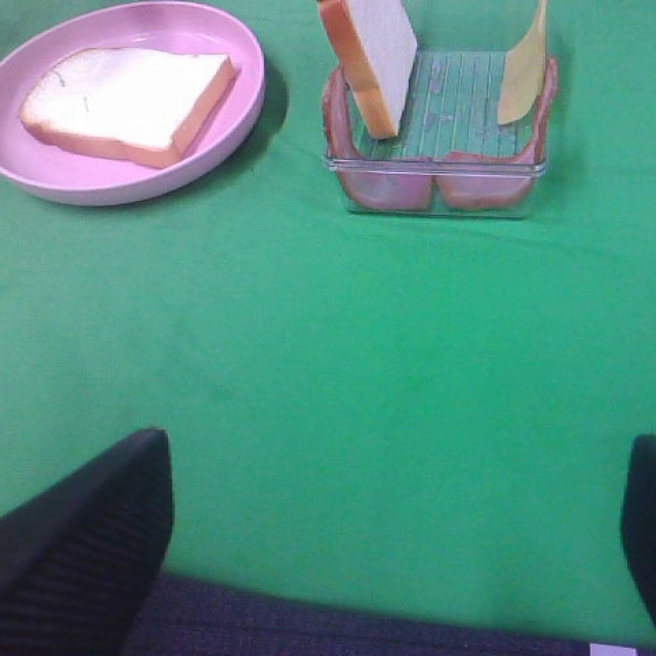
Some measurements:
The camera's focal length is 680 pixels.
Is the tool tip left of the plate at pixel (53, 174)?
nope
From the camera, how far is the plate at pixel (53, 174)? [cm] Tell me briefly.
It's roughly 47.4 centimetres from the lens.
